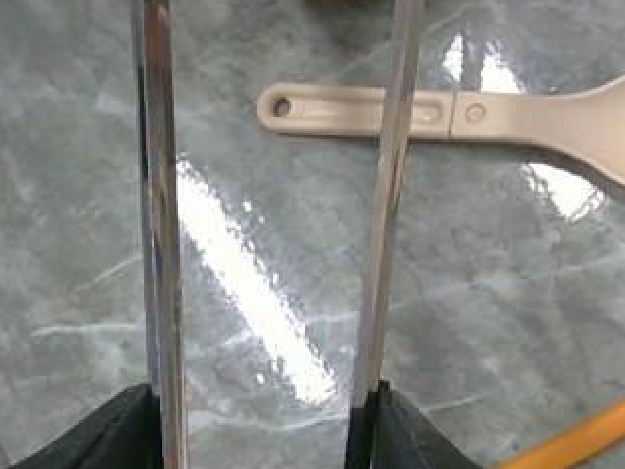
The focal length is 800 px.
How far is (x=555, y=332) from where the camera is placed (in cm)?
20.9

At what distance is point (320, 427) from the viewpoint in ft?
0.728

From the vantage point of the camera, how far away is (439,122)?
21.6cm

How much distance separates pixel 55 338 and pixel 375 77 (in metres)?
0.127

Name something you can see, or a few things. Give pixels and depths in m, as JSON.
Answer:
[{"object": "marble tabletop", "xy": [253, 261], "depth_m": 0.235}]

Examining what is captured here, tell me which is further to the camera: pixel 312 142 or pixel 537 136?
pixel 312 142

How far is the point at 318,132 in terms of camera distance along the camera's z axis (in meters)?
0.232

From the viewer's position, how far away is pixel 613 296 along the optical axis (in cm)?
20.7

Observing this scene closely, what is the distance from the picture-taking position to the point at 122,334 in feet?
0.798

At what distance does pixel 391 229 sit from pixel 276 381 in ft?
0.179

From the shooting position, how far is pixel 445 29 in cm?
23.0

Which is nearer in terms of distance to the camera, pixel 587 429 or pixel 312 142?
pixel 587 429

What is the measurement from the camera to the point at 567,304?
8.24 inches

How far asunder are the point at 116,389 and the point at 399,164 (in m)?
0.109

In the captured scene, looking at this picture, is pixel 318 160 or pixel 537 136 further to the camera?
pixel 318 160

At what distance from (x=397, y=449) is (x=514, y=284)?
0.113 metres

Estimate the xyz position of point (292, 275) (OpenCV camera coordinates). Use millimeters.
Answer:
(-6, 12, 231)

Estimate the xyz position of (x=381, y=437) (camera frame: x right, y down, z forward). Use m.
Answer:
(0.011, 0.033, 0.128)
